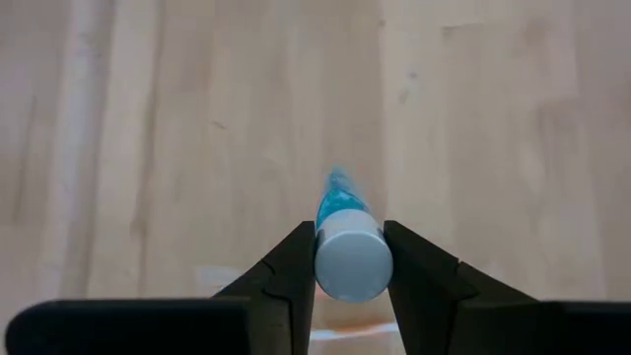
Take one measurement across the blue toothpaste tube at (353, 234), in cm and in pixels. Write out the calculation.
Physical span: about 1.9 cm
Edge pixels: (316, 234), (382, 234)
Span in the image = 382 - 316 = 66 px
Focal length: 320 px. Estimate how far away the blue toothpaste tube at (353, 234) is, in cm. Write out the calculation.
Depth = focal length * physical span / span in the image = 320 * 1.9 / 66 = 9.2 cm
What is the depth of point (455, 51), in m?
0.240
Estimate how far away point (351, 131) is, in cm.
24.2
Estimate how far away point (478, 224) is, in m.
0.221
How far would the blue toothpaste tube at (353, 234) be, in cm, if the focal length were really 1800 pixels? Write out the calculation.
Depth = focal length * physical span / span in the image = 1800 * 1.9 / 66 = 51.8 cm
